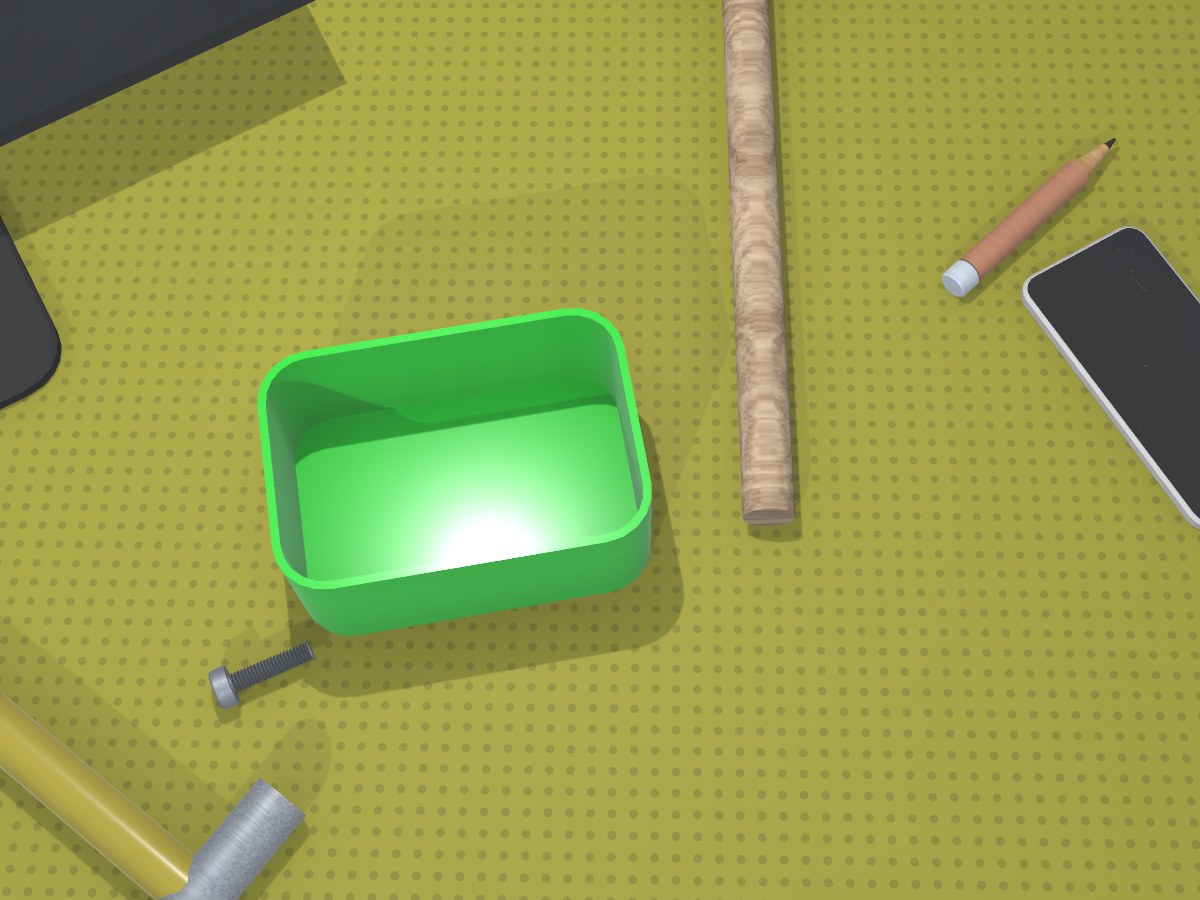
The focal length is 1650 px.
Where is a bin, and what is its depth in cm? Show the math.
Pixel: (456, 471)
Opposite edges: (430, 330), (478, 614)
Span in pixels = sqrt((478 - 430)**2 + (614 - 330)**2) = 288 px
True span ~ 13.3 cm
Depth = focal length * true span / span in pixels = 1650 * 13.3 / 288 = 76.2 cm
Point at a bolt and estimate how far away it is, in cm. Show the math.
Pixel: (255, 674)
Opposite edges: (214, 691), (311, 651)
Span in pixels = sqrt((311 - 214)**2 + (691 - 651)**2) = 105 px
True span ~ 4.7 cm
Depth = focal length * true span / span in pixels = 1650 * 4.7 / 105 = 73.9 cm
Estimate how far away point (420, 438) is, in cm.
81.2
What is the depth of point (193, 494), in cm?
80.6
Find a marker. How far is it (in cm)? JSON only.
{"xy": [1022, 222], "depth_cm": 83.7}
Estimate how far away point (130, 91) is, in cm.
89.6
